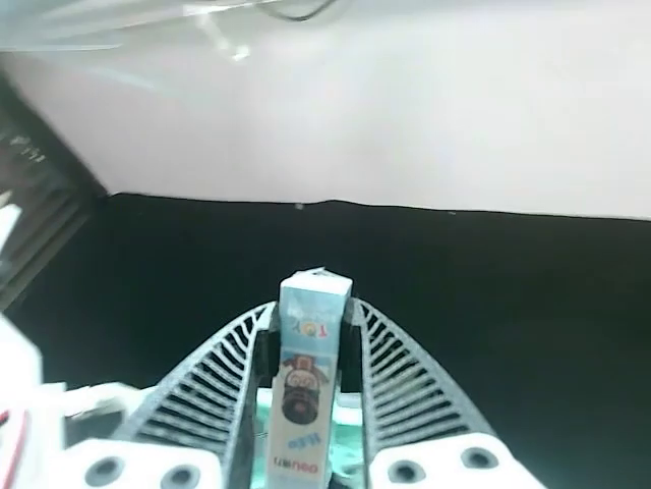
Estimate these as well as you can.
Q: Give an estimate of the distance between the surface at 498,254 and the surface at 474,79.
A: As the crow flies, the surface at 498,254 to the surface at 474,79 is 15.7 cm.
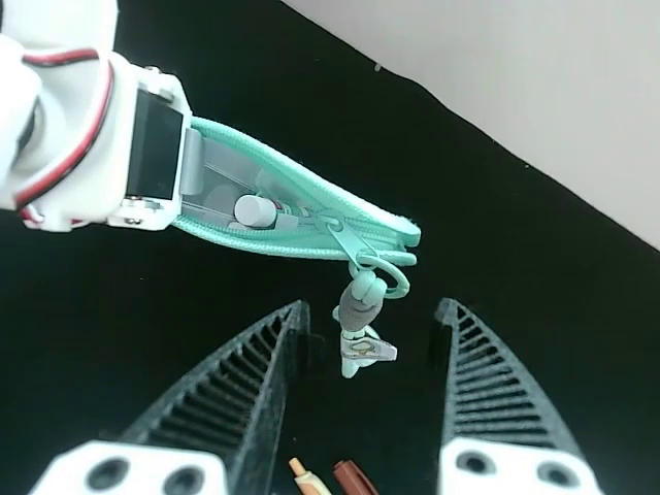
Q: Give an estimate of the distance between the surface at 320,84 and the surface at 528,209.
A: As the crow flies, the surface at 320,84 to the surface at 528,209 is 23.1 cm.
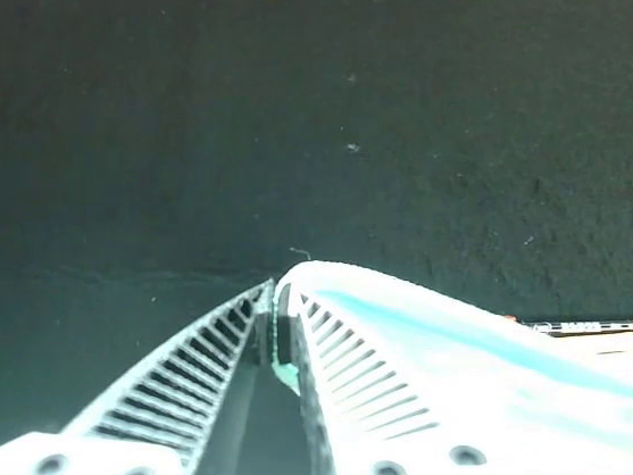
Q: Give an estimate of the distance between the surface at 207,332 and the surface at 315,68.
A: As the crow flies, the surface at 207,332 to the surface at 315,68 is 30.2 cm.
